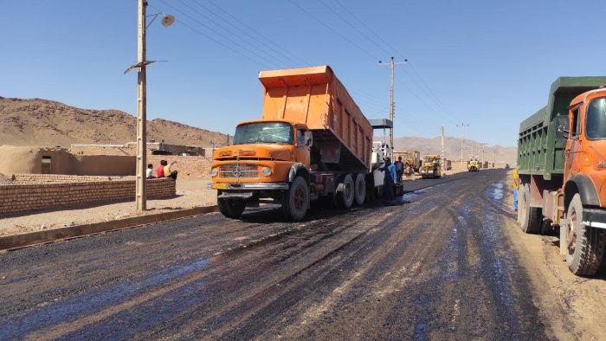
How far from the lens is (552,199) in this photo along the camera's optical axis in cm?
733

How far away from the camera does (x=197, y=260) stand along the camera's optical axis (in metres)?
6.23

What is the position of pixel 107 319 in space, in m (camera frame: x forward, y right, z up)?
(3.95, -1.78, -1.36)

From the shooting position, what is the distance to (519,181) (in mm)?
10406

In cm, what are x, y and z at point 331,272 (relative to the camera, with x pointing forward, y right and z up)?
(564, 37, -133)

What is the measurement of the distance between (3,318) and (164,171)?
43.1 feet

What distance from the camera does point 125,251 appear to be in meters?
6.89

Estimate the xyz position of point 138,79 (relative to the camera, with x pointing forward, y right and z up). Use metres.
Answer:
(11.31, -4.30, 2.39)

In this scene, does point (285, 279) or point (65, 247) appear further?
point (65, 247)

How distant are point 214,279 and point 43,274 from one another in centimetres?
223

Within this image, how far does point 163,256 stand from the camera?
255 inches

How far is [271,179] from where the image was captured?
981 cm

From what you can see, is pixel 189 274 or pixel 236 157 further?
pixel 236 157

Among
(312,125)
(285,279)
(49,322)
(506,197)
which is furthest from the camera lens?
(506,197)

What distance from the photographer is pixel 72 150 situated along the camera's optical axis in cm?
4053

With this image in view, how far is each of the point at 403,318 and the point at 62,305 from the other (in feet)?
11.0

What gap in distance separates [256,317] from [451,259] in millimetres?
3600

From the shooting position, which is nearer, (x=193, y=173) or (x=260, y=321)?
(x=260, y=321)

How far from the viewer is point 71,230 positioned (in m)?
8.27

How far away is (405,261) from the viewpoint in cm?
625

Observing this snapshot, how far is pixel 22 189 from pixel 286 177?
6.35 metres

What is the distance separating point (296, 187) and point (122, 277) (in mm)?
5628

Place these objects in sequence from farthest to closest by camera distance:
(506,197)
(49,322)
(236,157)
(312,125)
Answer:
(506,197) > (312,125) > (236,157) > (49,322)
